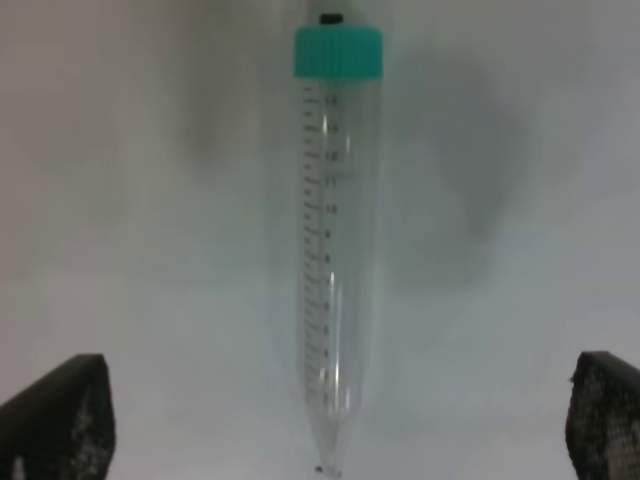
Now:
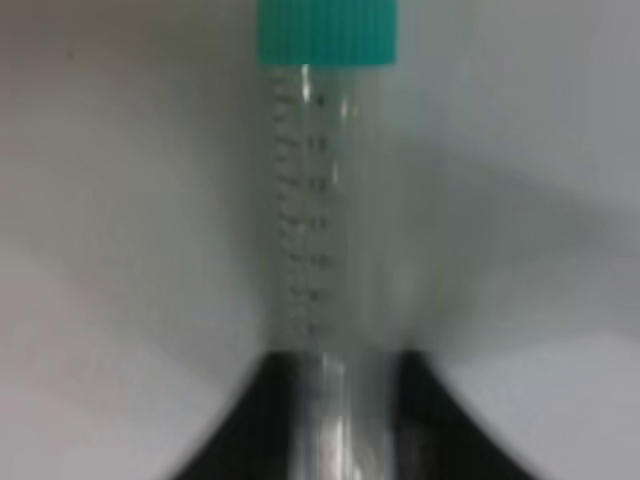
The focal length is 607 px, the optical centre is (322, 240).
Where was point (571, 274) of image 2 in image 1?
[503, 233]
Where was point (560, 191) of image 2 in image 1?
[492, 175]
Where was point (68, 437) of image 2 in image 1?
[143, 358]
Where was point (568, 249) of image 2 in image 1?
[500, 215]
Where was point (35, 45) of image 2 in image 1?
[139, 75]
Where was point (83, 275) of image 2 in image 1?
[162, 235]
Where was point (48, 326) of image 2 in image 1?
[135, 273]
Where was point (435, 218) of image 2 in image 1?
[408, 194]
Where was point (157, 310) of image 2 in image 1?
[213, 261]
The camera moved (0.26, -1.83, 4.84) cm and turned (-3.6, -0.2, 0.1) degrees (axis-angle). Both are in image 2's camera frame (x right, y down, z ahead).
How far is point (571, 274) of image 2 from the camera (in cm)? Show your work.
Match in image 1: (503, 233)
Lens distortion: small
With the camera's turn undone = (503, 233) rotated by (3.6, 0.2, -0.1) degrees = (506, 194)
Disparity in y = 194 - 274 = -80 px
Pixels from centre = 194 - 240 = -46 px
Depth = (focal length * move down - pixels from centre * move ahead) / disparity = (607 * (-1.83) - (-46) * 4.84) / (-80) = (-1110.81 - (-222.64)) / (-80) = -888.17 / (-80) = 11.1 cm
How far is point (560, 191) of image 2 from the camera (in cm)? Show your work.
Match in image 1: (492, 175)
Lens distortion: small
With the camera's turn undone = (492, 175) rotated by (3.6, 0.2, -0.1) degrees = (496, 136)
Disparity in x = 496 - 560 = -64 px
Pixels from centre = 496 - 322 = 174 px
Depth = (focal length * move right - pixels from centre * move ahead) / disparity = (607 * 0.26 - 174 * 4.84) / (-64) = (157.82 - 842.16) / (-64) = -684.34 / (-64) = 10.7 cm
